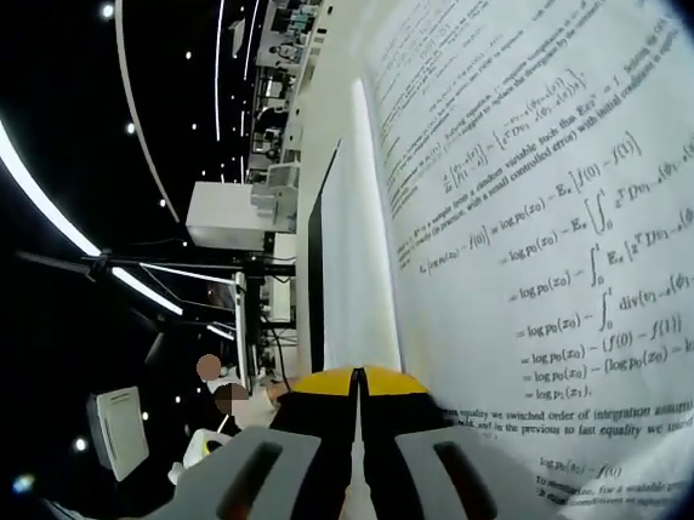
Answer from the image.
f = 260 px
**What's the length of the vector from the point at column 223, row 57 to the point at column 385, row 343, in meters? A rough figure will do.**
~6.05 m

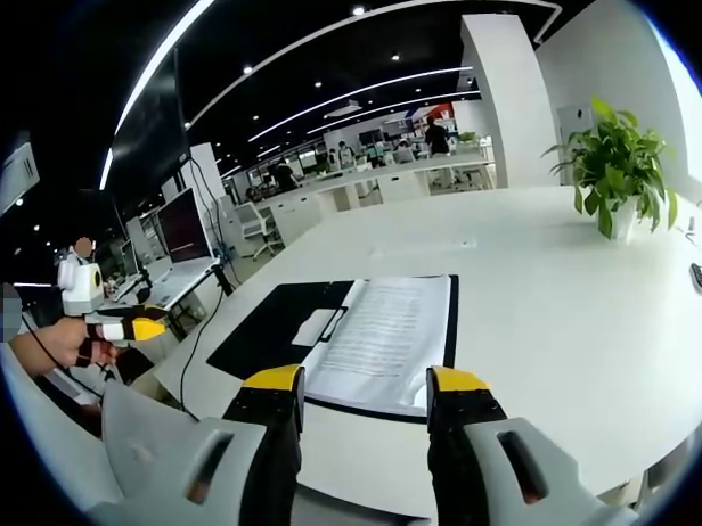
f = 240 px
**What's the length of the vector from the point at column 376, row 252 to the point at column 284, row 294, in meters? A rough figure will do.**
~0.29 m

